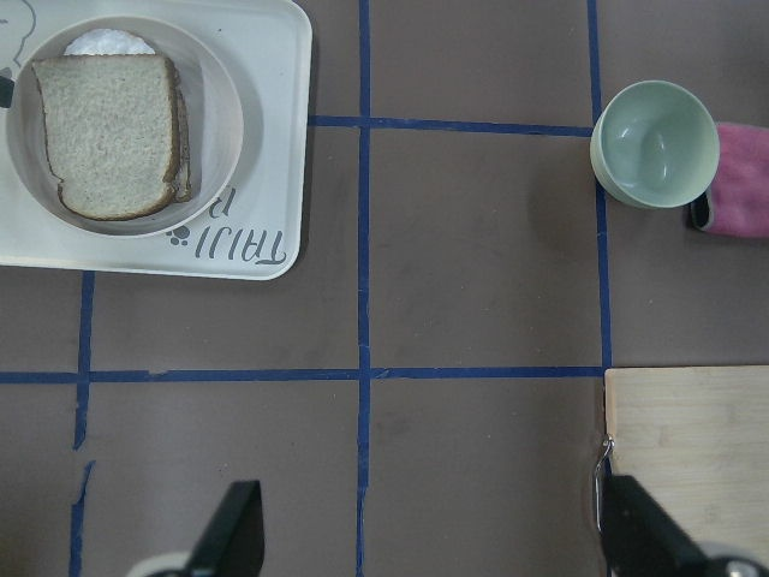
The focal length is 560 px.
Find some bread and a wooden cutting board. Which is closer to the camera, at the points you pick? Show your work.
Bread: at (115, 126), depth: about 46.4 cm
Wooden cutting board: at (687, 427), depth: about 53.3 cm
Depths: 46.4 < 53.3
Answer: bread
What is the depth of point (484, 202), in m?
0.540
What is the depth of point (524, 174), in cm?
54.7
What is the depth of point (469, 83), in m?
0.548
